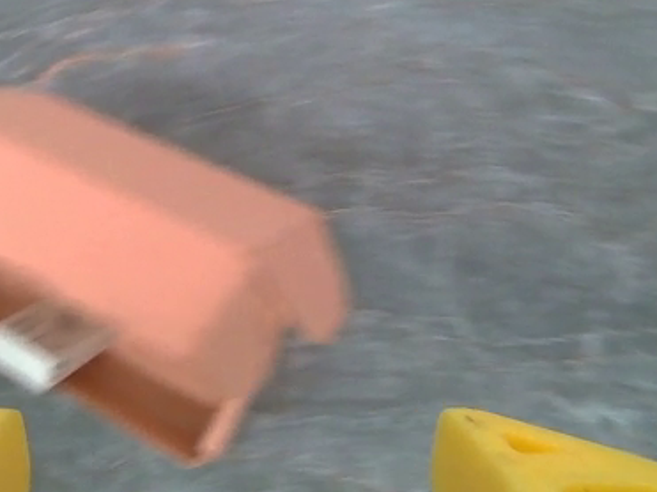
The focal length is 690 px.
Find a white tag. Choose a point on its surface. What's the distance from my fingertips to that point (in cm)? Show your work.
Where the fingertips would meet: pixel (229, 440), depth ~ 9.3 cm
White tag: pixel (39, 344), depth ~ 27.2 cm
Forward = object depth - fingertip depth = 27.2 - 9.3 = 17.9 cm
Right of the fingertips ~ -7.4 cm
Down from the fingertips ~ 2.9 cm
Total distance = sqrt(forward**2 + right**2 + down**2) = sqrt(17.9**2 + (-7.4)**2 + 2.9**2) = 19.6 cm
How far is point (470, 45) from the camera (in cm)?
36.0
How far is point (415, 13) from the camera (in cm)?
37.1
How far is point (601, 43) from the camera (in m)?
0.352
